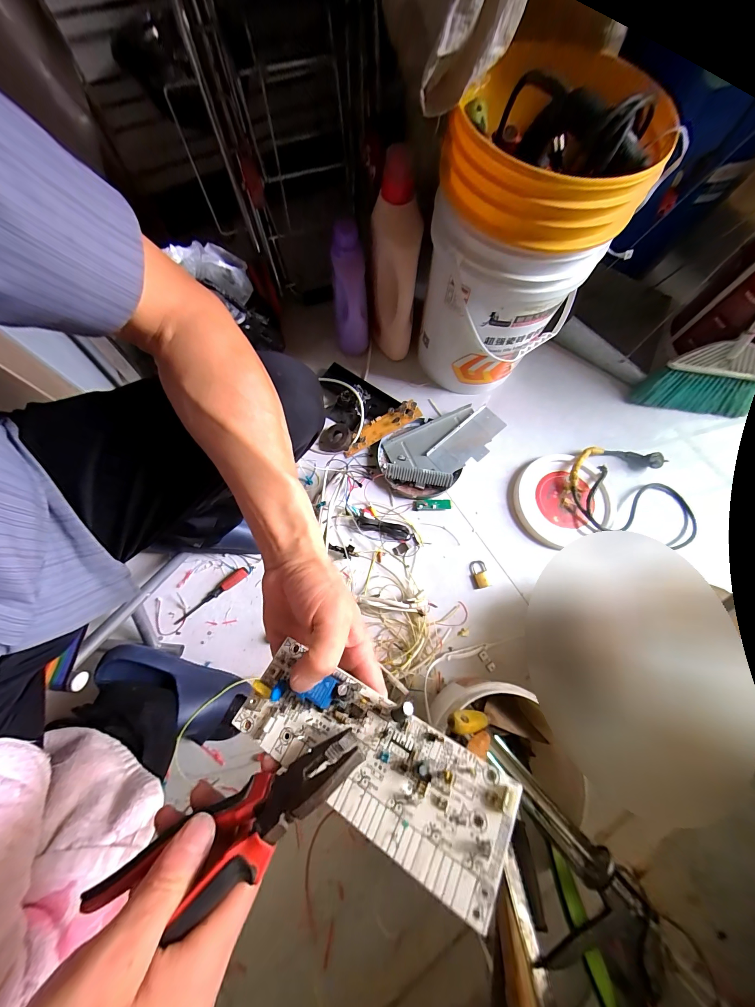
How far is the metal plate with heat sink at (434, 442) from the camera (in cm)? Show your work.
Opposite edges: (382, 475), (505, 425)
Actual size ~ 31.5 cm
Size in the image = sqrt((505 - 382)**2 + (475 - 425)**2) = 133 px
Focal length ~ 320 px
Depth = focal length * actual size / size in the image = 320 * 31.5 / 133 = 75.8 cm
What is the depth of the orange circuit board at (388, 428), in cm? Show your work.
Opposite edges: (346, 453), (420, 409)
Actual size ~ 20.6 cm
Size in the image = sqrt((420 - 346)**2 + (453 - 409)**2) = 86 px
Depth = focal length * actual size / size in the image = 320 * 20.6 / 86 = 76.7 cm
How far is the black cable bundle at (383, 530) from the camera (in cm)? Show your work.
Opposite edges: (354, 519), (412, 536)
Actual size ~ 13.5 cm
Size in the image = sqrt((412 - 354)**2 + (536 - 519)**2) = 60 px
Depth = focal length * actual size / size in the image = 320 * 13.5 / 60 = 72.0 cm
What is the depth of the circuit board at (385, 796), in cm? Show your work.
Opposite edges: (267, 666), (504, 863)
Actual size ~ 20.8 cm
Size in the image = sqrt((504 - 267)**2 + (863 - 666)**2) = 308 px
Depth = focal length * actual size / size in the image = 320 * 20.8 / 308 = 21.6 cm
